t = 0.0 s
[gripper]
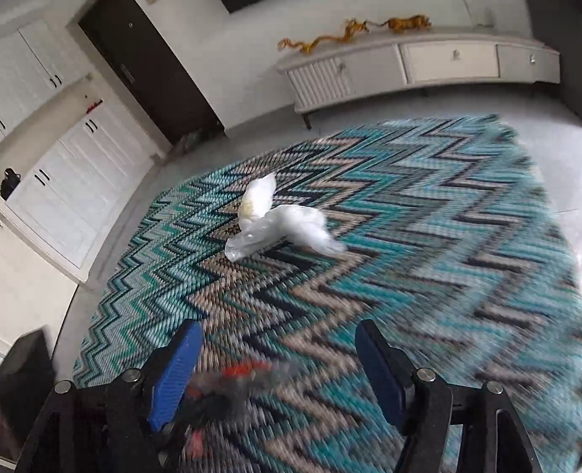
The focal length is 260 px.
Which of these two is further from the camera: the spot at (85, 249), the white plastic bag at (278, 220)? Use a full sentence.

Given the spot at (85, 249) and the white plastic bag at (278, 220), the farther one from the lens is the spot at (85, 249).

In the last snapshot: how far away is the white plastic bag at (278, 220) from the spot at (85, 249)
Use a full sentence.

The 3D distance between the spot at (85, 249) and the white plastic bag at (278, 220) comes to 2.24 m.

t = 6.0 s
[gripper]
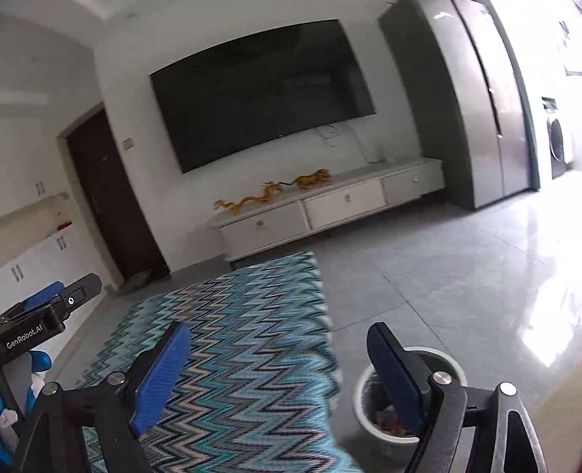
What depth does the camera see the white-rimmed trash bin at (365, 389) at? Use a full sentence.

The distance between the lens and the white-rimmed trash bin at (365, 389) is 0.50 m.

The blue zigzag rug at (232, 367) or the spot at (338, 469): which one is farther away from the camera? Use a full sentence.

Looking at the blue zigzag rug at (232, 367) and the spot at (338, 469), the one further back is the blue zigzag rug at (232, 367).

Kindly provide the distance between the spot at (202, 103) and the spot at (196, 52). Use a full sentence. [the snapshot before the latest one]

The distance from the spot at (202, 103) to the spot at (196, 52) is 0.87 m.

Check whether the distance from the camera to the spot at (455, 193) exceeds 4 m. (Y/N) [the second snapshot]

N

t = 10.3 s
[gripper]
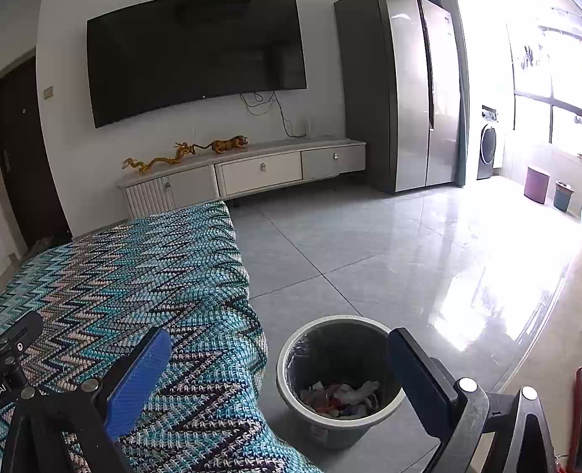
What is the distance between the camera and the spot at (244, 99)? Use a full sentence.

The range from the camera to the spot at (244, 99) is 1.73 m.

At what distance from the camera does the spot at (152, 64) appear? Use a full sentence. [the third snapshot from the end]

The z-distance from the camera to the spot at (152, 64) is 1.82 m.

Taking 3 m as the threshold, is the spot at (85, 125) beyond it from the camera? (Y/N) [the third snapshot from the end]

N

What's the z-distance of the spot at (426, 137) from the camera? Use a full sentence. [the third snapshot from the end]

Measured from the camera, the spot at (426, 137) is 0.26 m away.

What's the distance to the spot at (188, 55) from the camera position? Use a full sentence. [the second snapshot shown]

The spot at (188, 55) sits 1.58 m from the camera.

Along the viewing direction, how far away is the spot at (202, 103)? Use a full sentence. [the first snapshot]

The depth of the spot at (202, 103) is 2.14 m.

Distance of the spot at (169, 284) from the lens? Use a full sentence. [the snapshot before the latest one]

The distance between the lens and the spot at (169, 284) is 2.07 m.

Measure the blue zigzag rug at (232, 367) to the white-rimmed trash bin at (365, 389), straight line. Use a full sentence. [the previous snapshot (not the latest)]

The distance from the blue zigzag rug at (232, 367) to the white-rimmed trash bin at (365, 389) is 0.32 m.

